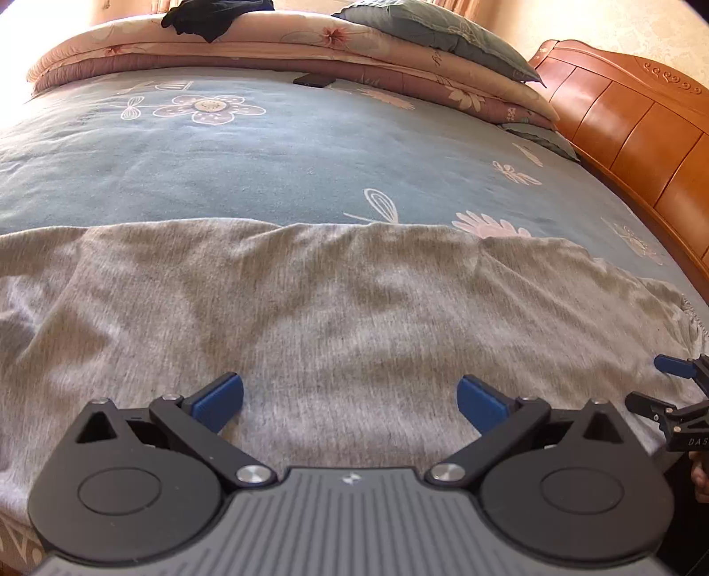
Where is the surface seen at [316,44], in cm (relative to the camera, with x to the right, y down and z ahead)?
(-9.6, -71.2, 72.1)

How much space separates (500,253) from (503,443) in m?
0.25

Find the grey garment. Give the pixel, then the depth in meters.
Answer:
[355, 301], 0.197 meters

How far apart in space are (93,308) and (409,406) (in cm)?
17.7

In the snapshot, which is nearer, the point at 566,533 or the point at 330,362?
the point at 566,533

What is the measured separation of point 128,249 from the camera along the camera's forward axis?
0.17 m

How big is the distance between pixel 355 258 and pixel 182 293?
0.11 m

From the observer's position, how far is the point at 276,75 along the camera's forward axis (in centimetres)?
68.5

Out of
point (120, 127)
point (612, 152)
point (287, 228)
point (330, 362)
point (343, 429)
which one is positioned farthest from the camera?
point (612, 152)

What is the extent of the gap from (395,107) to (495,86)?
538mm

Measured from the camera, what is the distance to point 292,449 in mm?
130

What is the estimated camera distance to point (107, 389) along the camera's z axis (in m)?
0.12

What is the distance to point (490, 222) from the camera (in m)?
0.35

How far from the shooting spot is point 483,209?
372 millimetres

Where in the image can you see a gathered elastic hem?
[691,310]

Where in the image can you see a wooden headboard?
(634, 133)

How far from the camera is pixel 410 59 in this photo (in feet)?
2.57

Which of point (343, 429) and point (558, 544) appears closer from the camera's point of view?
point (558, 544)

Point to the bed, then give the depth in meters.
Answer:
(288,155), 0.324 meters

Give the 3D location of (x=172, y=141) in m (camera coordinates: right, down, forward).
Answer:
(-0.204, -0.182, 0.308)

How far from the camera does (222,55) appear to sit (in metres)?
0.67
